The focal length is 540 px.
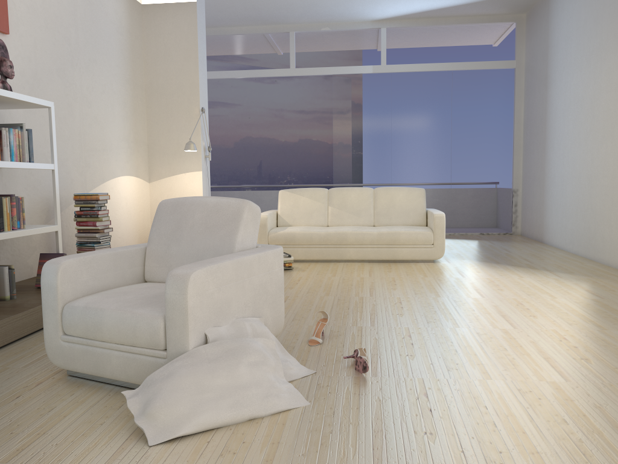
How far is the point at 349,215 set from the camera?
6673 millimetres

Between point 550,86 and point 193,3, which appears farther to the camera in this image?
point 550,86

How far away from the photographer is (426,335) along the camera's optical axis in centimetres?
323

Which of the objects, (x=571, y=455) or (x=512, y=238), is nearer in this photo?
(x=571, y=455)

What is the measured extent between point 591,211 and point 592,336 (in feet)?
11.4

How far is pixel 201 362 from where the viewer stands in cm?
218

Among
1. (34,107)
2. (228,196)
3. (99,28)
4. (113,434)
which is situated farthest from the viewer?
(228,196)

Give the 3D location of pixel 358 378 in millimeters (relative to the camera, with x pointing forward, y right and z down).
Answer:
(2546, 237, 696)

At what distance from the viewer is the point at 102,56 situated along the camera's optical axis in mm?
5728

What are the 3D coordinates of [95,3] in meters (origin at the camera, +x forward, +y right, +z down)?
(5.58, -2.22, -2.37)

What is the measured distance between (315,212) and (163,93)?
8.07ft

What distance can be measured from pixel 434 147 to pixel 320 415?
7.50 meters

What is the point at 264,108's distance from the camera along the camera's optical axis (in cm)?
1442

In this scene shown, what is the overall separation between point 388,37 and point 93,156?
6097 mm

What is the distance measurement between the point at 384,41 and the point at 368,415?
7898 mm

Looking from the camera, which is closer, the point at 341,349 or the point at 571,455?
the point at 571,455

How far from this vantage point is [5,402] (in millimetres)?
2324

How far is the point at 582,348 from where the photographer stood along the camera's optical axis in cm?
294

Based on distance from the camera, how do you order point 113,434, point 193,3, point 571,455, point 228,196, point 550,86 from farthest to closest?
point 228,196 → point 550,86 → point 193,3 → point 113,434 → point 571,455

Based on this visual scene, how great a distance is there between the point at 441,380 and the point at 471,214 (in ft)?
22.9

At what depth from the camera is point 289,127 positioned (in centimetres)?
1492

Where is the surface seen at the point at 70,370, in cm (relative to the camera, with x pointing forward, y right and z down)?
(259, -115, 67)

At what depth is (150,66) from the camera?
6.79 meters
